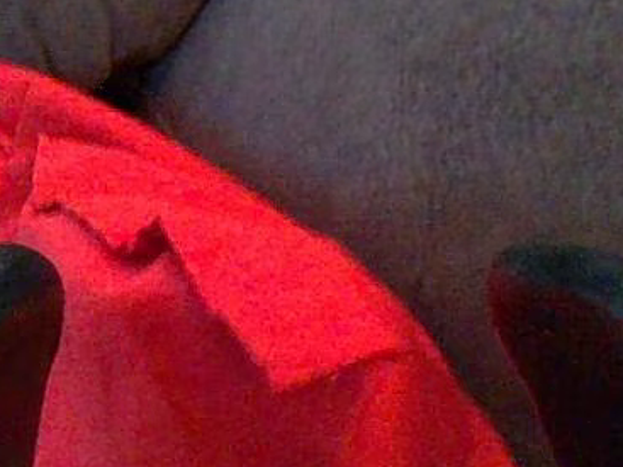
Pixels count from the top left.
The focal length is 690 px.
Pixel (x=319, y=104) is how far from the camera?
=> approx. 21.7 cm
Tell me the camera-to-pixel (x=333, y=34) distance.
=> approx. 22.4 cm
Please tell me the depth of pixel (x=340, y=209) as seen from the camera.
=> approx. 19.9 cm
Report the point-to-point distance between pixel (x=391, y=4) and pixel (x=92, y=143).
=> approx. 10.1 cm
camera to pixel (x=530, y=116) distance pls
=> approx. 17.3 cm
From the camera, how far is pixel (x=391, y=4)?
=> approx. 21.4 cm
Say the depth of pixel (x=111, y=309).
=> approx. 13.0 cm
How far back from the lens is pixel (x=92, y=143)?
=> approx. 21.4 cm
